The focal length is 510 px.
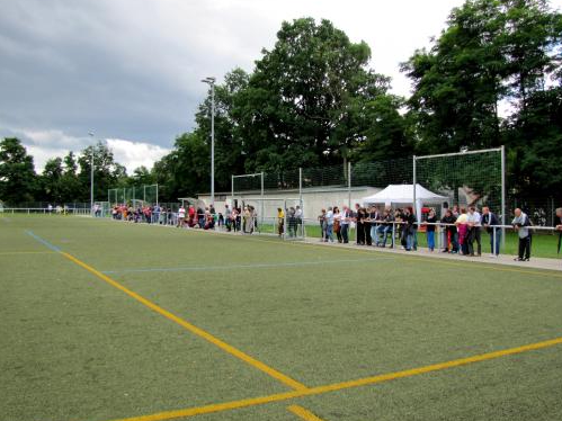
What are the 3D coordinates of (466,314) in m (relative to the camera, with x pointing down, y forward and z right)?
(1.44, 7.12, 2.58)

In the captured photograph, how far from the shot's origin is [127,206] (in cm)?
5249

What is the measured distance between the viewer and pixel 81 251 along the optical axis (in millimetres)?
16803

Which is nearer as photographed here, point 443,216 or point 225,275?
point 225,275

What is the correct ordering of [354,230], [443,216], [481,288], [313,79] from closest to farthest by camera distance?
[481,288]
[443,216]
[354,230]
[313,79]

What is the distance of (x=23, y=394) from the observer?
4.03 metres

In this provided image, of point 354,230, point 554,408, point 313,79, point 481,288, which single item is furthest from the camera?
point 313,79

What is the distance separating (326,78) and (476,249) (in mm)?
37010

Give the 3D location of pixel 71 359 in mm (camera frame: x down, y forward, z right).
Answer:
(1436, 4958, -2018)

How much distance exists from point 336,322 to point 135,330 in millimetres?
2484

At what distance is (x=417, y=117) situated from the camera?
34.3 metres

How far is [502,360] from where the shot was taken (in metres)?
4.93

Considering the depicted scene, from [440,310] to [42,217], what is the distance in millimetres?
57461

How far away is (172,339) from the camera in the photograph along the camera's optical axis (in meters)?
5.76

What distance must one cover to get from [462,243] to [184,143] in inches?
2239

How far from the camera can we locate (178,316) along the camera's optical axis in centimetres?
695

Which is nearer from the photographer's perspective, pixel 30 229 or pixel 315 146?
pixel 30 229

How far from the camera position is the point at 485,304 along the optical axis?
7.90m

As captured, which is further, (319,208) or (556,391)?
(319,208)

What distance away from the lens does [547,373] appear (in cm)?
456

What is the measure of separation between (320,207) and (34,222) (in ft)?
86.1

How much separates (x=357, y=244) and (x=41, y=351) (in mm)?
15530

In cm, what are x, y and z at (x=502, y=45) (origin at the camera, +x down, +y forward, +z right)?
(-957, 2944, 1286)
